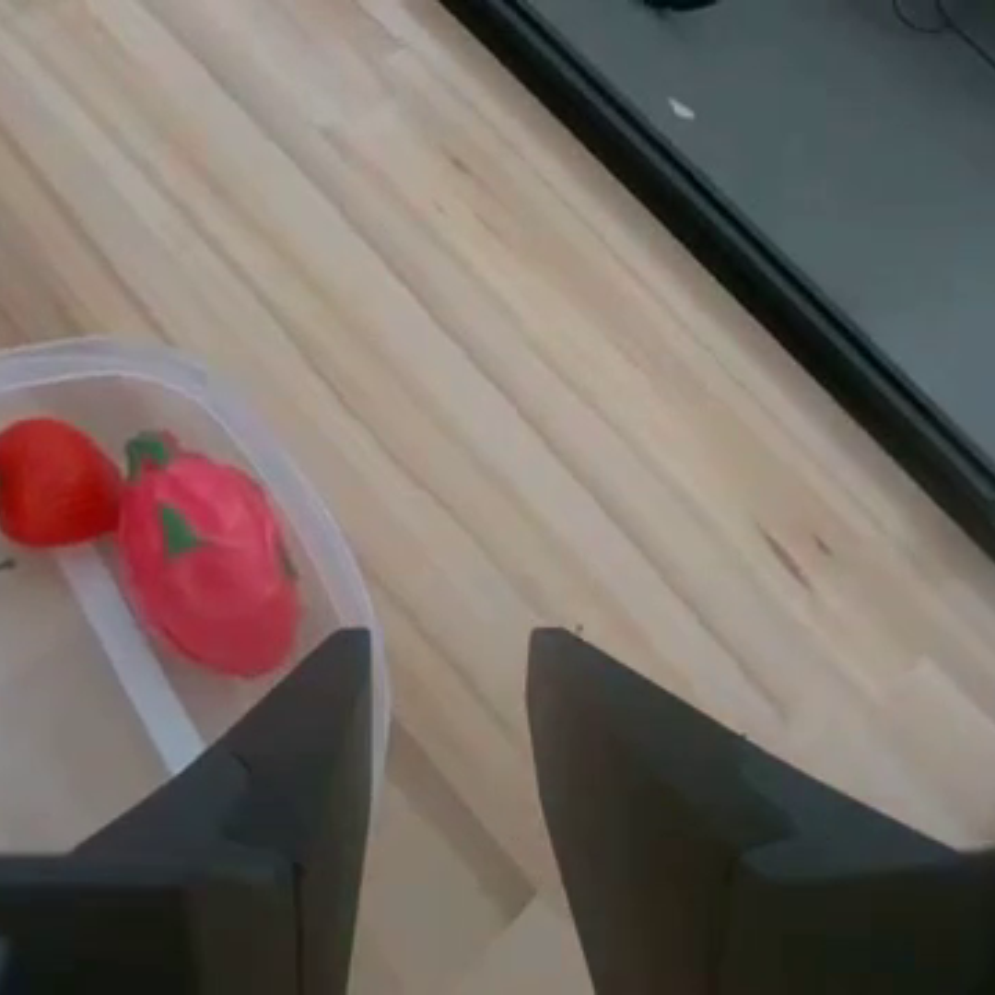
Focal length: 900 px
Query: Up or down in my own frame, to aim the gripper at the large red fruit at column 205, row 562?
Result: Down
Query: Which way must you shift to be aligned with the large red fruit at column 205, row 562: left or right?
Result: Left
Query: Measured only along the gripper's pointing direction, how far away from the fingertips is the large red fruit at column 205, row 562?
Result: 0.127 m
